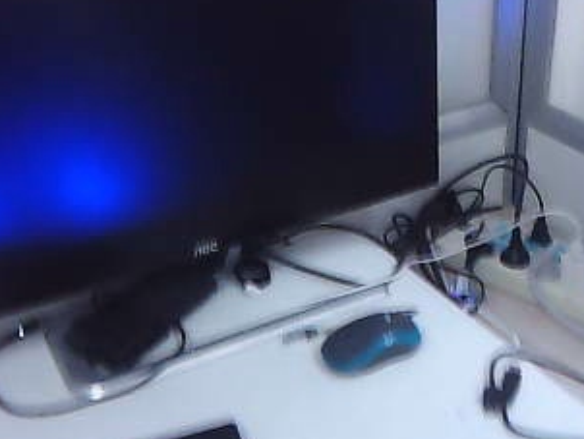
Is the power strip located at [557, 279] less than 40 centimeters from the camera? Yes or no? no
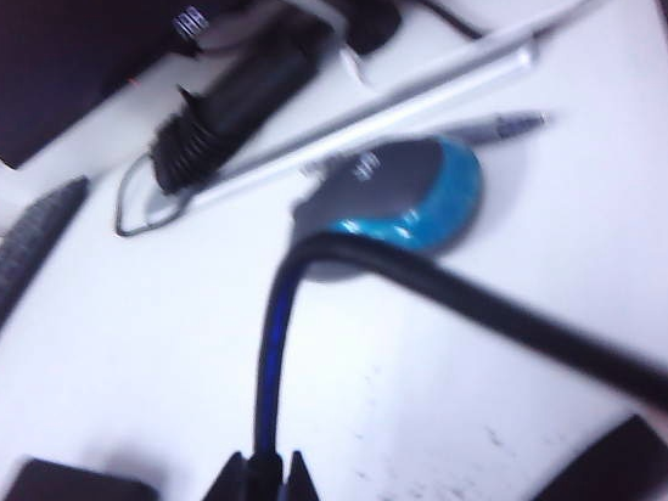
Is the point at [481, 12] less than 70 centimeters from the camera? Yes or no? yes
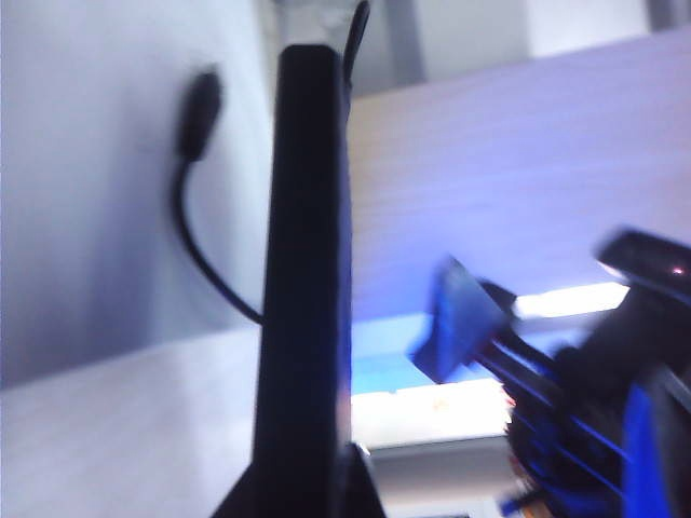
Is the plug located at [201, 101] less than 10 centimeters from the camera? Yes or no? no
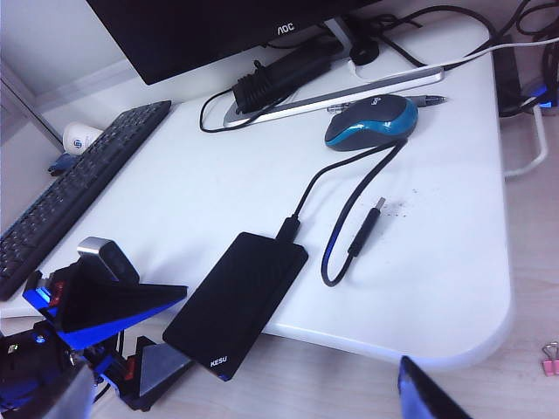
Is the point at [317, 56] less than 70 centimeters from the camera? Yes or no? yes
